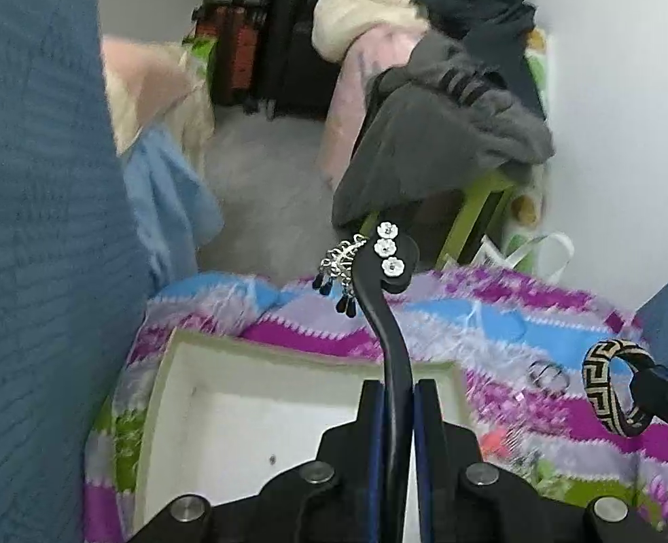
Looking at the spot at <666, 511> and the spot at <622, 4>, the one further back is the spot at <622, 4>.
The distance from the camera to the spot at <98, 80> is 25 centimeters.
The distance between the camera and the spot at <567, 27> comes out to 83 centimeters.
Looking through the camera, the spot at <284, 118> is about 161 centimeters away.
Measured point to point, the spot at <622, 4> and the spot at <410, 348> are 91 centimeters apart.
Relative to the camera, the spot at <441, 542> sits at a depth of 6 centimeters.
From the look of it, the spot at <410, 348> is 46 centimeters from the camera.
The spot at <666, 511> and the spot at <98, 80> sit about 75 centimeters from each other.
